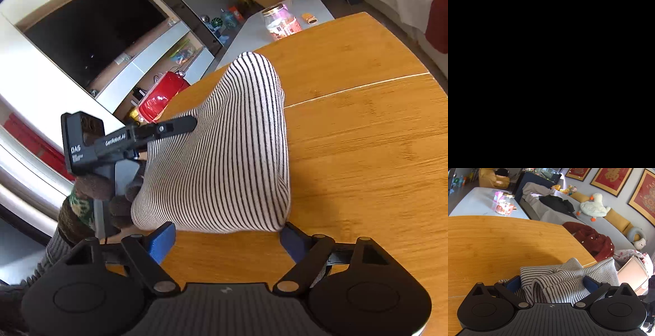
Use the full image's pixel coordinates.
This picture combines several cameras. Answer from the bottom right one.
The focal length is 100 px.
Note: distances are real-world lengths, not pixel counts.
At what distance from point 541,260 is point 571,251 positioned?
0.506 feet

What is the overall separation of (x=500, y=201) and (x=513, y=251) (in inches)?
19.76

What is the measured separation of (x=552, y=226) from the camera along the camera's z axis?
443 mm

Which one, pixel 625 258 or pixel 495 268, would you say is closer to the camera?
pixel 495 268

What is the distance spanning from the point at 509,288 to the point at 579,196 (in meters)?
2.046

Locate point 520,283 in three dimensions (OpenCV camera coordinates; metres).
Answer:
(-0.044, 0.042, 0.125)

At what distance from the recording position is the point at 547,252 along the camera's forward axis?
10.79 inches

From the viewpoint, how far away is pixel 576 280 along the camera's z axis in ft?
0.429

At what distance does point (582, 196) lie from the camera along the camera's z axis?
1625 mm

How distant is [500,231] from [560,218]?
3.069 feet

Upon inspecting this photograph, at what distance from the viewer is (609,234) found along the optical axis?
1.226m

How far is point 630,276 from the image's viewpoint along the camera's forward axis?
564 millimetres

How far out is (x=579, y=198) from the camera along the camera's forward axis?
1.641 metres

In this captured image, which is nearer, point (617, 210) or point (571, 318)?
point (571, 318)

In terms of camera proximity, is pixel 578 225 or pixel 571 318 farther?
pixel 578 225

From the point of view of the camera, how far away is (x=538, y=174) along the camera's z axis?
1.855 metres

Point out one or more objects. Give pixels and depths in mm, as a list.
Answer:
- dark red fleece coat [592, 240]: 768 mm
- bamboo table [499, 245]: 201 mm
- black garment [558, 203]: 1290 mm
- black-and-white striped knit garment [564, 274]: 144 mm
- goose plush [594, 205]: 1396 mm
- grey sofa [597, 225]: 1356 mm

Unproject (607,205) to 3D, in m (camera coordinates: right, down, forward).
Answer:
(1.012, -0.874, 1.383)
